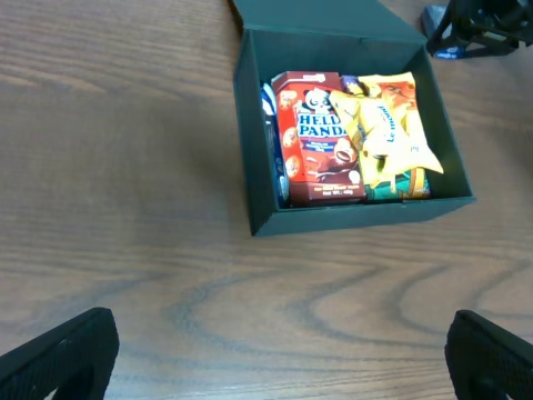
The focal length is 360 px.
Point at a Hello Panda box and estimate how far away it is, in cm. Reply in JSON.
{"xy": [319, 151], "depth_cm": 34.7}
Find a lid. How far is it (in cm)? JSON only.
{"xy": [337, 17], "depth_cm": 38.7}
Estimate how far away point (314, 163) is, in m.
0.342
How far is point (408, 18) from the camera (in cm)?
51.5
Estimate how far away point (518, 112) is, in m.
0.512
